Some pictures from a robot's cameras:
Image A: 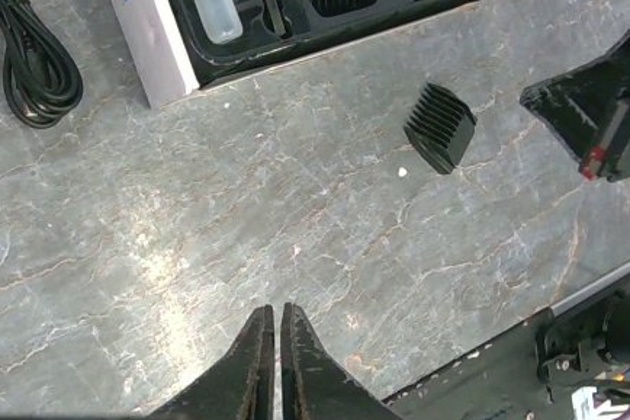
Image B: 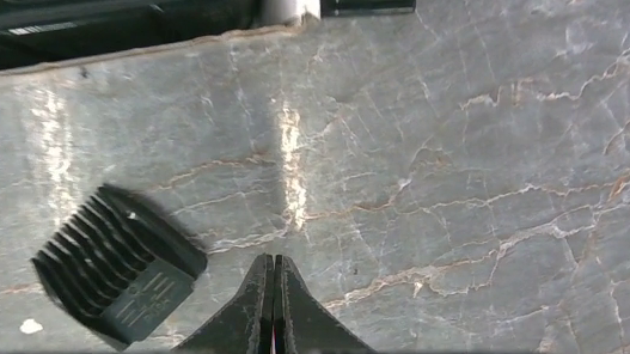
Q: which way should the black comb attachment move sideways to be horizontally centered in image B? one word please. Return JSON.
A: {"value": "right"}
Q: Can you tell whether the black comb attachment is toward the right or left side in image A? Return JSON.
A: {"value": "right"}
